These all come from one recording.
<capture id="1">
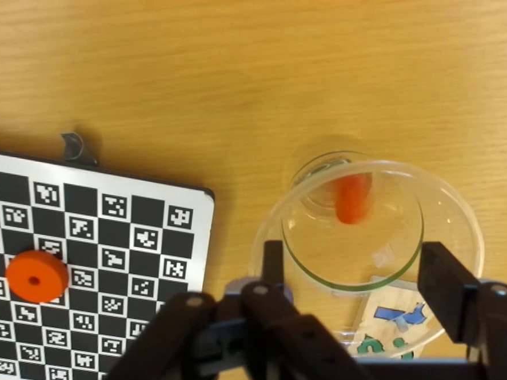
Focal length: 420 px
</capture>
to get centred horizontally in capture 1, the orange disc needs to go right.
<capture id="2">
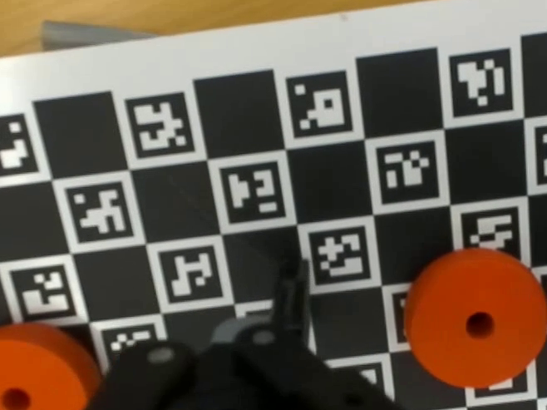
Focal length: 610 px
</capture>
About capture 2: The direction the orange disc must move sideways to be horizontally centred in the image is left.
